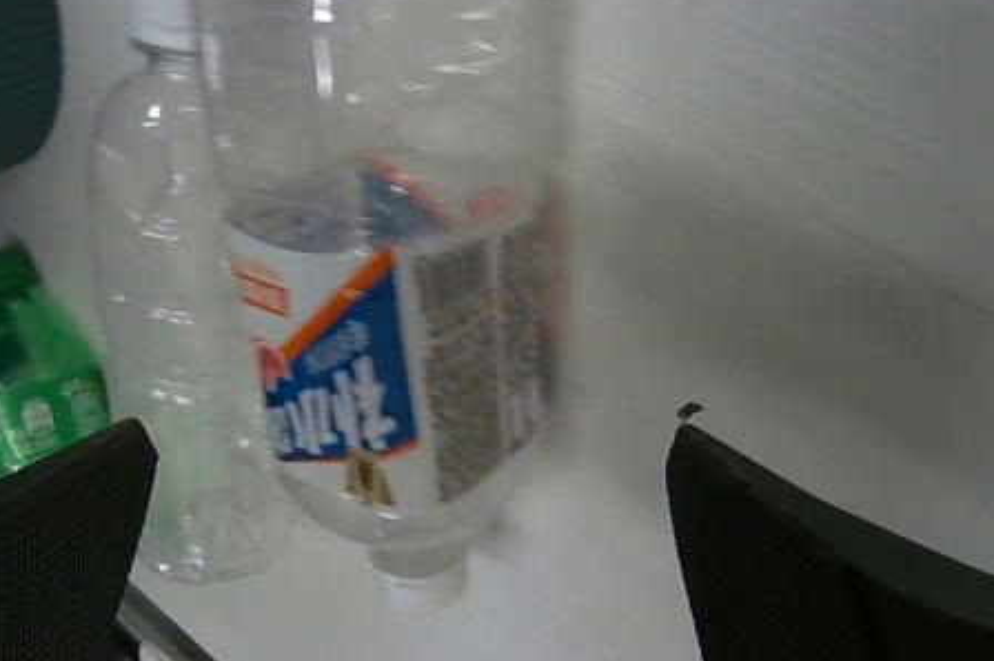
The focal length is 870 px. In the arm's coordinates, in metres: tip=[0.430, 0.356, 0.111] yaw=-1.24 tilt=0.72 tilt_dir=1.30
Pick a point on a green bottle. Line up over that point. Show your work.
Green bottle: at (32, 395)
Going straight down, the gripper lands at: (641, 257)
Offset right in the image ~ -0.259 m
Offset up in the image ~ -0.124 m
Image right, in the arm's axes = (cos(yaw), sin(yaw)) = (cos(-1.24), sin(-1.24)) = (0.325, -0.946)
Image up, in the arm's axes = (-sin(yaw), cos(yaw)) = (0.946, 0.325)
Move = offset right * image right + offset up * image up = -0.259 * (0.325, -0.946) + (-0.124) * (0.946, 0.325) = (-0.201, 0.205) m
Target = tip + move = (0.430, 0.356) + (-0.201, 0.205) = (0.229, 0.561) m
Length of the move = sqrt((-0.201)**2 + 0.205**2) = 0.287 m
Already lined up (within 0.02 m)? 0.287 >= 0.02, so no
